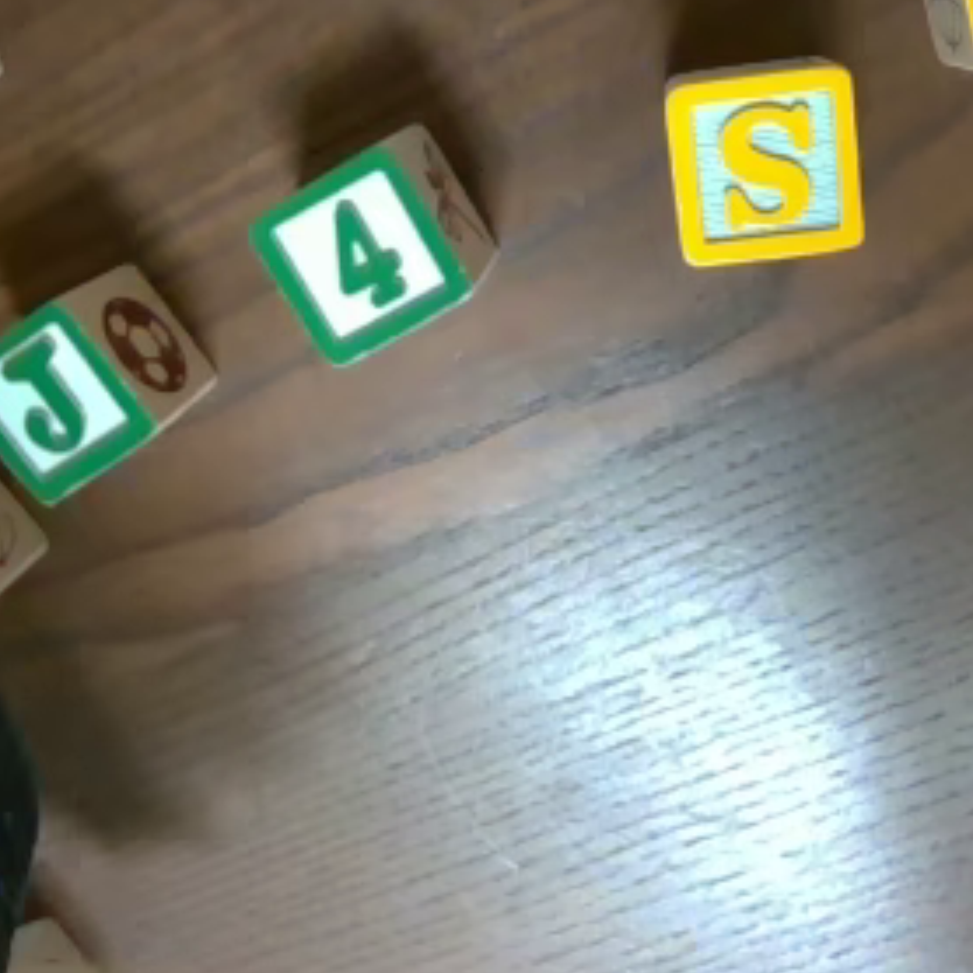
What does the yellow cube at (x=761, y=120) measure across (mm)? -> 30
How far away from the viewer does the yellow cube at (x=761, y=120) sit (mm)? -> 182
